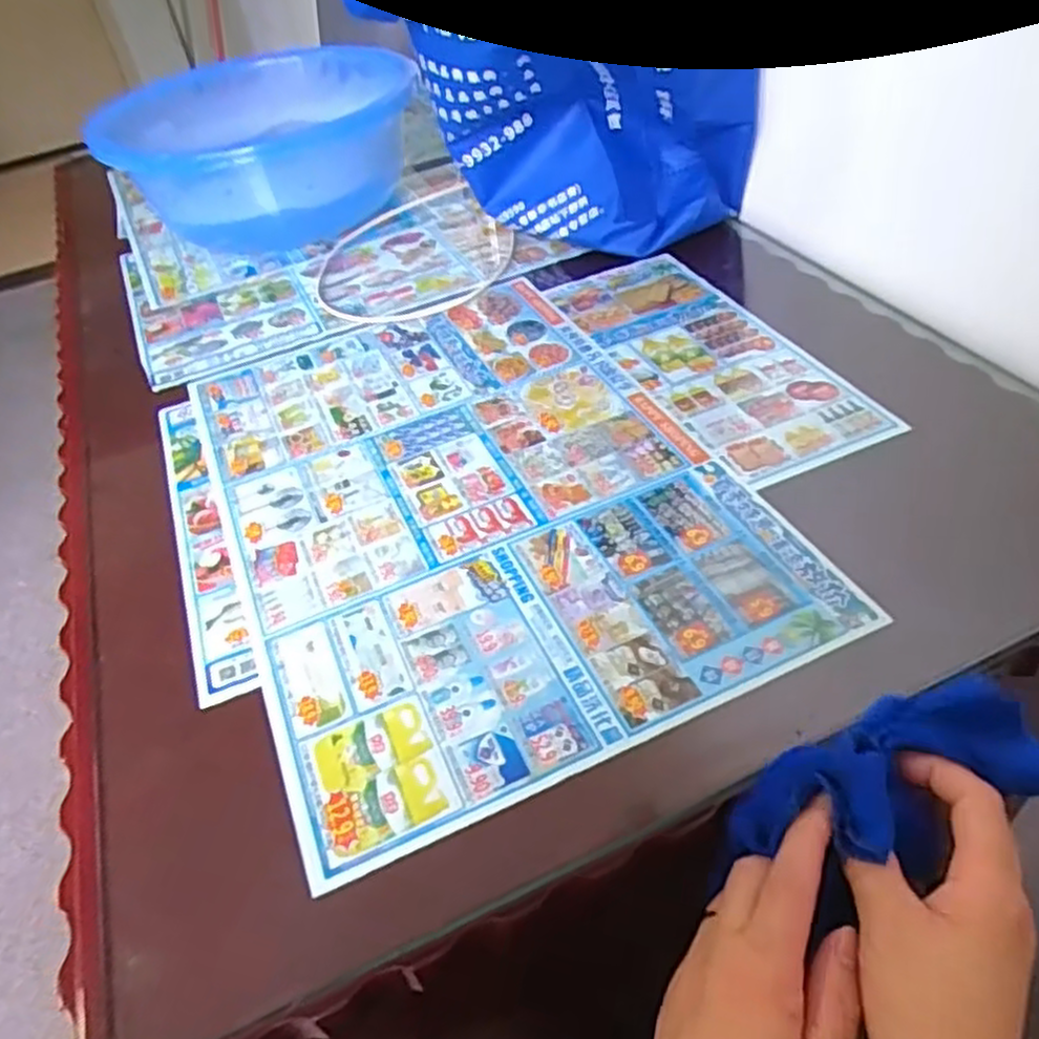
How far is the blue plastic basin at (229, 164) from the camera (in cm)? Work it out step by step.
Endpoints: (83, 140), (414, 88)
Real span ≈ 35.8 cm
Span in pixels = √((414 - 83)² + (140 - 88)²) = 335 px
Focal length ≈ 800 px
Distance = focal length · real span / span in pixels = 800 · 35.8 / 335 = 85.5 cm
